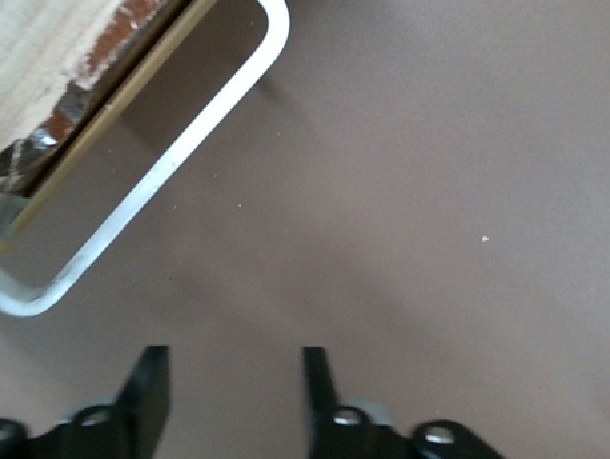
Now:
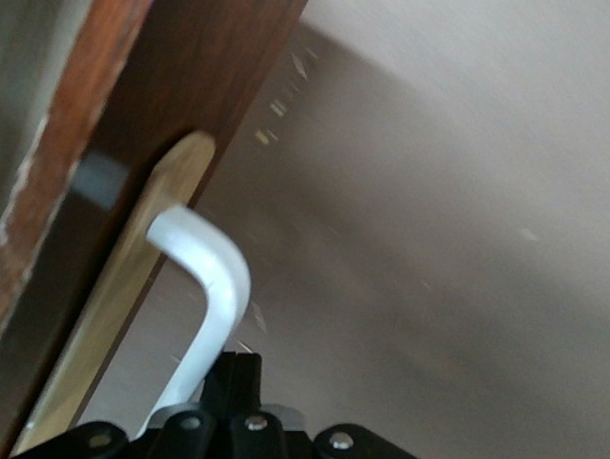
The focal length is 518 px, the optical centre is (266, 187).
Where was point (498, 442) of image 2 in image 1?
[294, 166]
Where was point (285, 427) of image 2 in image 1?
on the gripper
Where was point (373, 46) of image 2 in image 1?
out of view
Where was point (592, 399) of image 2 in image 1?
[366, 127]
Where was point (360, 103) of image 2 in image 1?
out of view
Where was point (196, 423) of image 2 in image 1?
on the gripper
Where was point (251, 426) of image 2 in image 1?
on the gripper
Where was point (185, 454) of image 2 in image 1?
on the gripper
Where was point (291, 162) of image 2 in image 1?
out of view
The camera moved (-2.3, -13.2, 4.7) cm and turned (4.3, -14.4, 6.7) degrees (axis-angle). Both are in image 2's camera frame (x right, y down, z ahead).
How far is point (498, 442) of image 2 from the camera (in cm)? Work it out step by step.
Same point in image 1: (294, 166)
Lens distortion: small
Corrected for the turn = (294, 166) rotated by (-4.3, 14.4, -6.7) degrees = (428, 194)
Parallax in y = 194 - 442 = -248 px
Pixels from centre = 194 - 187 = 7 px
Depth = (focal length * move down - pixels from centre * move ahead) / parallax = (518 * (-13.2) - 7 * 4.7) / (-248) = (-6837.6 - 32.9) / (-248) = -6870.5 / (-248) = 27.7 cm
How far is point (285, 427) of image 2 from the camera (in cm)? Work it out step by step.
Same point in image 1: it moves with the camera, so can't triangulate
Depth ≈ 12.3 cm
